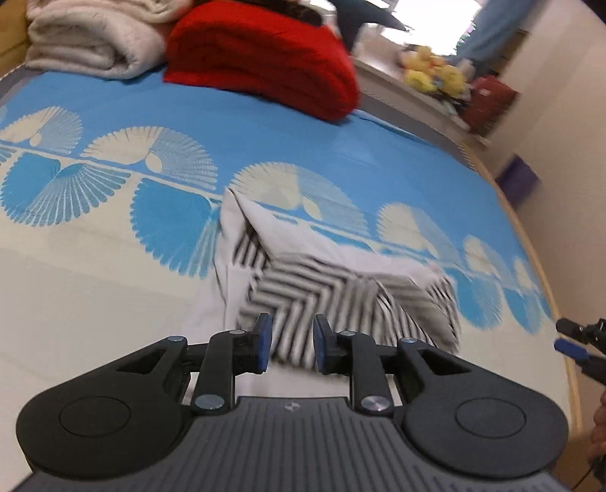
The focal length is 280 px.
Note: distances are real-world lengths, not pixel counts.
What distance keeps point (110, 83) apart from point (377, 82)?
1058 millimetres

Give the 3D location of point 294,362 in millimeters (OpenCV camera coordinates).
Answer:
(-1, 130, 314)

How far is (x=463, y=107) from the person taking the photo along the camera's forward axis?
1.179 m

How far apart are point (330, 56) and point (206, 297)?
25.53 inches

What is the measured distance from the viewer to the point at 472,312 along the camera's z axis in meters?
0.521

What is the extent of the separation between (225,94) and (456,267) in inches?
28.78

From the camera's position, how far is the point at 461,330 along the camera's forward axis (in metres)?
0.476

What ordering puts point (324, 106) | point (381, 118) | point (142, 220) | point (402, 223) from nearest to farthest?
1. point (142, 220)
2. point (402, 223)
3. point (324, 106)
4. point (381, 118)

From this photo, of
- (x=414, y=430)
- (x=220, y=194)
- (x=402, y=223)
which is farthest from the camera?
(x=402, y=223)

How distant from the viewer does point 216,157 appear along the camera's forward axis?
0.500m

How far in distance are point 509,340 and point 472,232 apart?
13.69 inches

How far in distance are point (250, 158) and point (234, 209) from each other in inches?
6.30

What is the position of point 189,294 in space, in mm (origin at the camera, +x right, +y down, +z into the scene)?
(-133, 53, 335)

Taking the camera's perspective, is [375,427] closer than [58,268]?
Yes

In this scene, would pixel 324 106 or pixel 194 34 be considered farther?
pixel 324 106

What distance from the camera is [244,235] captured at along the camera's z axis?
0.402m

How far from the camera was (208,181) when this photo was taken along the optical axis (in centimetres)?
45.5

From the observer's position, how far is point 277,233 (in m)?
0.404

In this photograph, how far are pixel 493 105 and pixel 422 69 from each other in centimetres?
41.4

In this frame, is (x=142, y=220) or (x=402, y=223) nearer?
(x=142, y=220)

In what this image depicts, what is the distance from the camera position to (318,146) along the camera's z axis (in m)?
0.658

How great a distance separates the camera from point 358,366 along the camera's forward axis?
0.255ft

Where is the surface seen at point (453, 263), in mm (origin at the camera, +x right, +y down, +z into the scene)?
(375, 26, 595)
